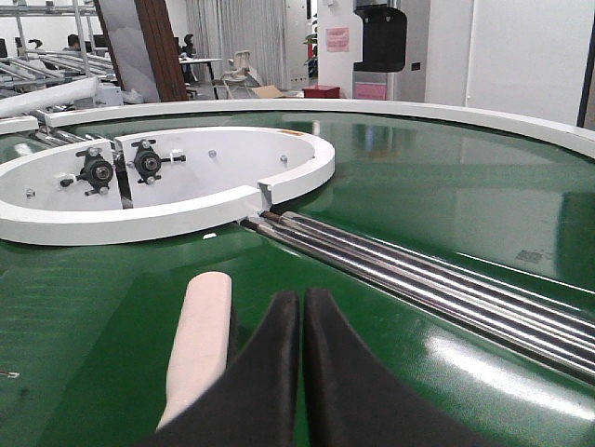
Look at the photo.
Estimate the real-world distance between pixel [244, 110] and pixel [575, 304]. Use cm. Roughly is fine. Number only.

138

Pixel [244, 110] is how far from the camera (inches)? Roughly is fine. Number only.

65

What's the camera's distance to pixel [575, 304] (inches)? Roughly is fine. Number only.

17

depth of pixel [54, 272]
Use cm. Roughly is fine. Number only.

53

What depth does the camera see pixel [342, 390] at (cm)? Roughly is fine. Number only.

7

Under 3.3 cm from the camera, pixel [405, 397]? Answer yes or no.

No

